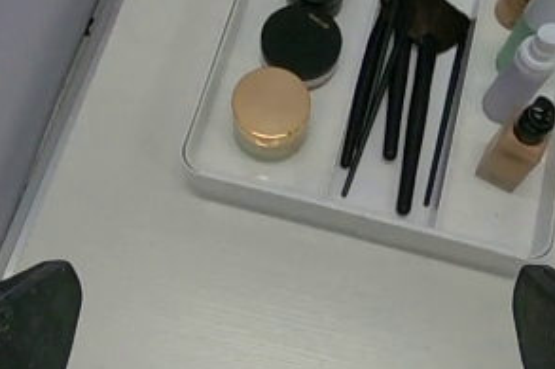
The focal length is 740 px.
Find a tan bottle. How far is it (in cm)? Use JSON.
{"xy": [514, 152], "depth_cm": 50.2}
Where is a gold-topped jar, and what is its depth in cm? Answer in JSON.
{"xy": [269, 103], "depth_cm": 52.5}
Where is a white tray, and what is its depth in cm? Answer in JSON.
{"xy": [489, 228], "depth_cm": 54.7}
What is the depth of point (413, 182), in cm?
54.5
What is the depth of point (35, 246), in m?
0.527
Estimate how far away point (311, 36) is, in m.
0.558
